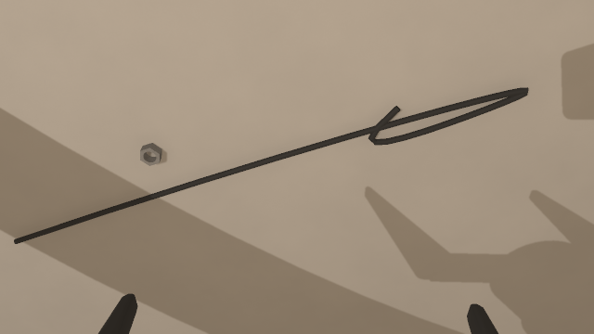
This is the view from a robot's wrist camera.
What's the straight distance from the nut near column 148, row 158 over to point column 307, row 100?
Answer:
Between the nut near column 148, row 158 and point column 307, row 100, the distance is 4.5 inches.
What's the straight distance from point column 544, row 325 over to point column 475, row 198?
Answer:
Between point column 544, row 325 and point column 475, row 198, the distance is 6.7 inches.
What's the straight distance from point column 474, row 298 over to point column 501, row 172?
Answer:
Between point column 474, row 298 and point column 501, row 172, the distance is 5.2 inches.
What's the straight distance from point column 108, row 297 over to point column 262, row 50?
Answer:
Between point column 108, row 297 and point column 262, row 50, the distance is 10.3 inches.
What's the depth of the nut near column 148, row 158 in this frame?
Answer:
From the viewpoint of this photo, the nut near column 148, row 158 is 12.9 inches away.
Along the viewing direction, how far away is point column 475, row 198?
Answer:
Point column 475, row 198 sits 13.7 inches from the camera.
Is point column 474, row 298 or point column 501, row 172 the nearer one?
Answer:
Looking at point column 474, row 298 and point column 501, row 172, the camera sits closer to point column 501, row 172.
